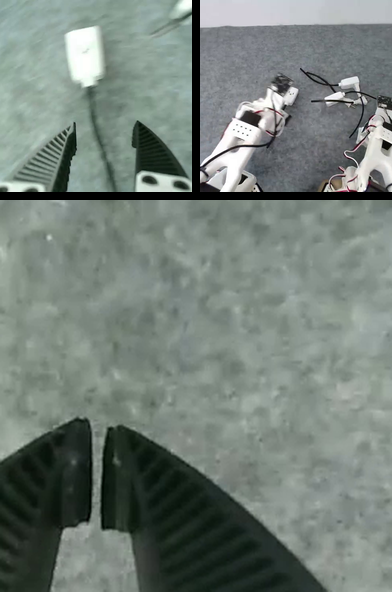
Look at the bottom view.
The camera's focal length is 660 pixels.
[request] Does pixel [3, 541] appear closer to the camera than pixel [372, 212] in this picture? Return a boolean.
[reply] true
[request] Along the viewing direction, how far away is pixel [96, 434]?
[reply] It's roughly 5.2 inches from the lens.
[request] How far off is pixel [258, 368] from whoever took this picture?
[reply] Its depth is about 5.1 inches.
[request] How far from pixel [96, 434] is pixel [258, 368]?
[reply] I get 1.3 inches.
[request] How far does pixel [238, 233] lie from the point of view of this shot?
[reply] Estimated at 4.6 inches.
[request] How far away does pixel [58, 473] sit from the point where this was shot?
[reply] It's about 4.3 inches away.
